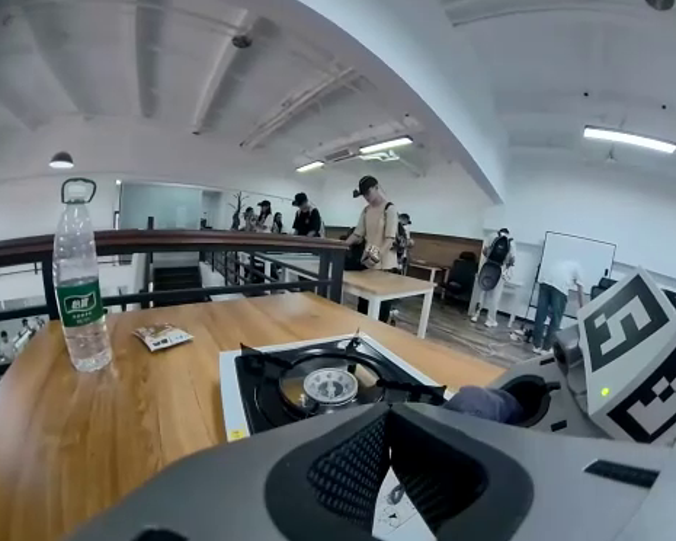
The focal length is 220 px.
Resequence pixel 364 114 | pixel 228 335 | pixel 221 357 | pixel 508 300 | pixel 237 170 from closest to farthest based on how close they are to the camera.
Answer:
pixel 221 357 < pixel 228 335 < pixel 508 300 < pixel 364 114 < pixel 237 170

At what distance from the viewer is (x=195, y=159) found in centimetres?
474.7

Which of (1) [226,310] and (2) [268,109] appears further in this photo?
(2) [268,109]

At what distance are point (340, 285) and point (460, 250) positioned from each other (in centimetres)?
370.8

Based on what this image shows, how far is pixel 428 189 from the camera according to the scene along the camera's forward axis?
444.7 cm

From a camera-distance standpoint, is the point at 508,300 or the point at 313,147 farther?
the point at 313,147

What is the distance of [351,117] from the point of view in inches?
151.09

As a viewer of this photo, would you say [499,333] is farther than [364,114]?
No

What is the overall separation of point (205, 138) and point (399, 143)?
447.3 cm

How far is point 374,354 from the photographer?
32.6 cm

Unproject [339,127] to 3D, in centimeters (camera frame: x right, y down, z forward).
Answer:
(-6.3, -299.0, 429.2)

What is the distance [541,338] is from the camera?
6.704ft

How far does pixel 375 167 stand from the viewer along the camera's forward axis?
5.40 meters

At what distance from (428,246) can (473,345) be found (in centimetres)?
272.2

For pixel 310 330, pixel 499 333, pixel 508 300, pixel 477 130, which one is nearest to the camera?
pixel 310 330

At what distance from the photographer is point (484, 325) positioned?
9.805ft

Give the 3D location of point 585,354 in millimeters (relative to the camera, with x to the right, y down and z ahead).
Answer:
(145, 47, 74)

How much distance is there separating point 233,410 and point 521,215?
4.34 metres

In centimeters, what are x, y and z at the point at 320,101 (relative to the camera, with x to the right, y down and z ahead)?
(-40.7, -295.0, 346.1)

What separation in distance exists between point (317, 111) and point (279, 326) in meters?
4.51

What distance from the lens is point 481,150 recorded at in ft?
7.11

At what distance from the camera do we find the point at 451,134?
1691mm

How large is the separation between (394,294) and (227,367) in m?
1.16
